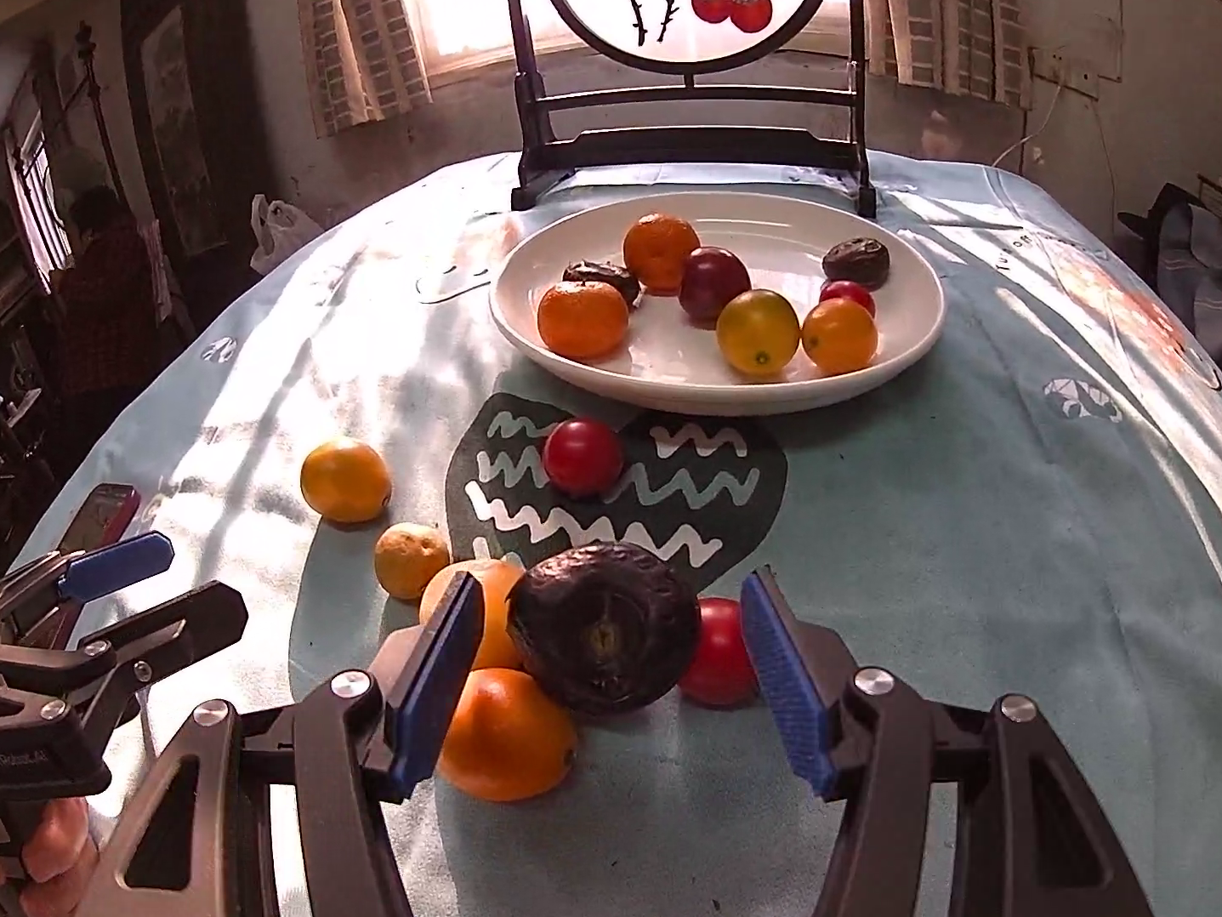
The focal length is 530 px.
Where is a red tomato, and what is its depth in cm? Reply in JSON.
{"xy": [718, 654], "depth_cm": 13.1}
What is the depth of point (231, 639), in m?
0.109
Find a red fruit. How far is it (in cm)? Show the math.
Pixel: (581, 456)
Opposite edges: (544, 465), (624, 449)
Apparent span = sqrt((624 - 544)^2 + (465 - 449)^2) = 82 px
Actual span: about 3.1 cm
Depth = focal length * actual span / apparent span = 530 * 3.1 / 82 = 20.0 cm
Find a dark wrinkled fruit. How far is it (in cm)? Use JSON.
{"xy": [604, 638], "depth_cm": 11.8}
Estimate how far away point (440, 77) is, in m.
0.996
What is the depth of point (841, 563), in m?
0.169
